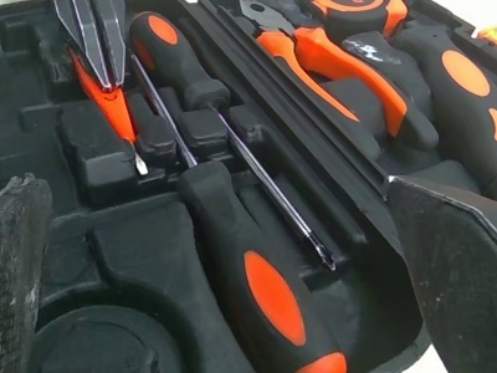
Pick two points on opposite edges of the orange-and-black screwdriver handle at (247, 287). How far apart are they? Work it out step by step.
Real size ≈ 2.5 cm
Endpoints: (222, 301), (290, 264)
Apparent size = √((290 − 222)² + (301 − 264)²) = 77 px
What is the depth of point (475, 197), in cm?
8.0
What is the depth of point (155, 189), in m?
0.20
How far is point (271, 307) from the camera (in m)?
0.15
